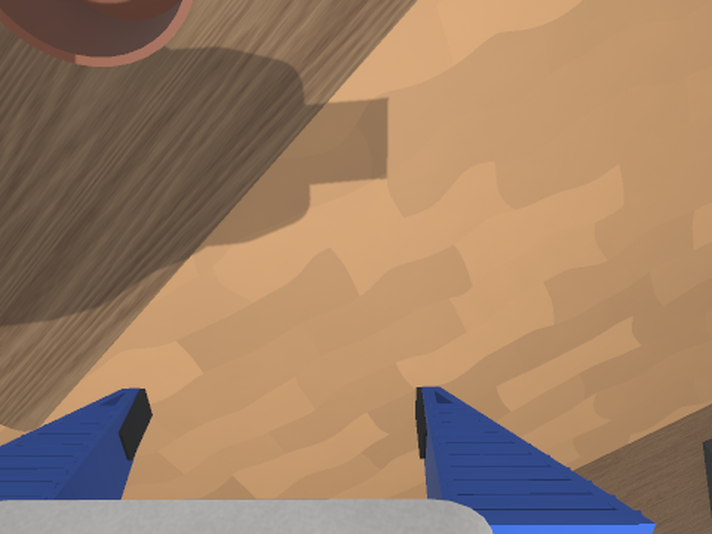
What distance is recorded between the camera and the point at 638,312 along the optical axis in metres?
0.431

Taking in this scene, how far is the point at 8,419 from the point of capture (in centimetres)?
35.9

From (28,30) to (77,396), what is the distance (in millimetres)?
255

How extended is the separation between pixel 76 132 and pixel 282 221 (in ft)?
0.378

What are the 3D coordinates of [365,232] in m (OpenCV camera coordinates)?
(0.006, -0.022, 0.343)

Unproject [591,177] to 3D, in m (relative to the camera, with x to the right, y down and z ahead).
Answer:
(0.151, -0.058, 0.357)

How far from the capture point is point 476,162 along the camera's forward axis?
334 mm

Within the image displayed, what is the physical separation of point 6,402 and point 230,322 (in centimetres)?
14.8

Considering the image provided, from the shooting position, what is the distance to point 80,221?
0.992 feet

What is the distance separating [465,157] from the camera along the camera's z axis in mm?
331

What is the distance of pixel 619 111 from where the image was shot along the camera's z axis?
33.7 cm

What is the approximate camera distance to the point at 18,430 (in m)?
0.366

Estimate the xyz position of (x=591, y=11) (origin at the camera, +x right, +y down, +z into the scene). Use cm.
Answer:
(12.8, -13.9, 30.1)

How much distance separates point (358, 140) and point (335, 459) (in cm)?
26.1

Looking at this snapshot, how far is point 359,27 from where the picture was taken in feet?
0.921

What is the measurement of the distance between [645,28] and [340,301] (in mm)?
241

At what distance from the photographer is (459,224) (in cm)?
35.5

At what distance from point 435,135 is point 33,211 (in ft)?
0.726
